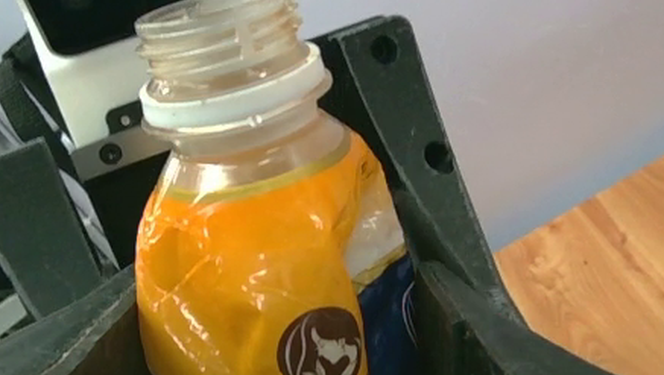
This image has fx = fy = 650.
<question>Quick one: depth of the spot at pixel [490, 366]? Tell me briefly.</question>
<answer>Estimated at 82 mm.</answer>
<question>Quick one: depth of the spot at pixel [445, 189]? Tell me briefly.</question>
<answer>Estimated at 164 mm.</answer>
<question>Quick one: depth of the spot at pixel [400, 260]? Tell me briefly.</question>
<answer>Estimated at 121 mm.</answer>
